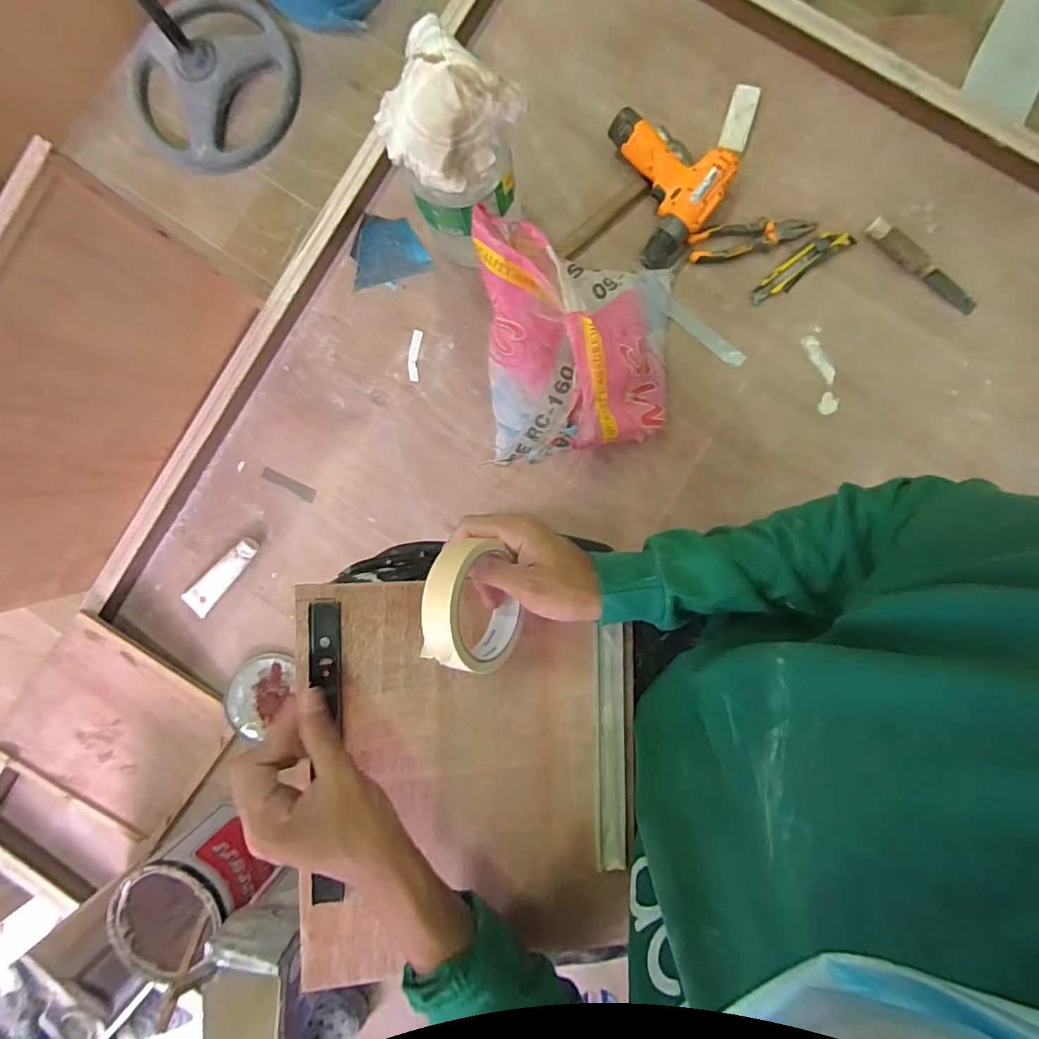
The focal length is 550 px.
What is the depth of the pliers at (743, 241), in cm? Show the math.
Edge pixels: (687, 249), (816, 229)
Physical size parallel to the image plane ≈ 20.6 cm
Size in pixels = sqrt((816 - 687)^2 + (249 - 229)^2) = 131 px
Distance from the camera = focal length * physical size / size in pixels = 550 * 20.6 / 131 = 86.5 cm
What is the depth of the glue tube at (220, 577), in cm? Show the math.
Edge pixels: (190, 609), (258, 541)
Physical size parallel to the image plane ≈ 16.3 cm
Size in pixels = sqrt((258 - 190)^2 + (609 - 541)^2) = 96 px
Distance from the camera = focal length * physical size / size in pixels = 550 * 16.3 / 96 = 93.4 cm
